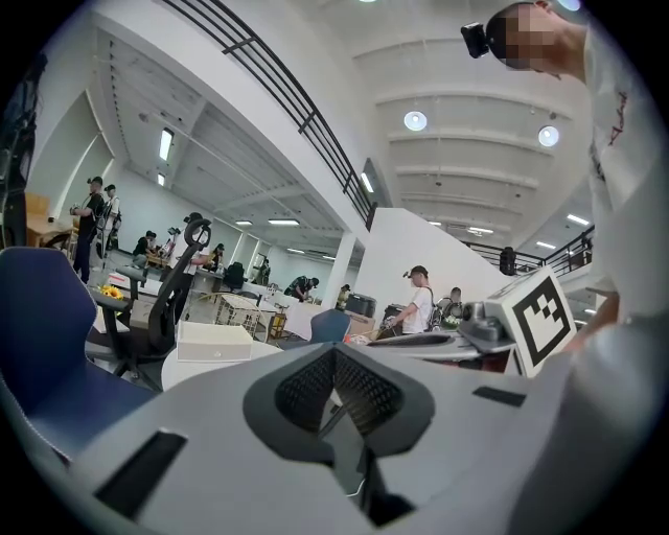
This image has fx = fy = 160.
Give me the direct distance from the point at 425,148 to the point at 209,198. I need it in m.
Roughly 7.34 m.

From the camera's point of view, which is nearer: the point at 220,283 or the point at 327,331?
The point at 327,331.

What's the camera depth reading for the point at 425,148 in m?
Roughly 4.07 m.

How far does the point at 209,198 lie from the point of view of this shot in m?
Roughly 4.17 m.

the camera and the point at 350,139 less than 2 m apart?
No.

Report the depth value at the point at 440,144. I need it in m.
Roughly 3.66 m.

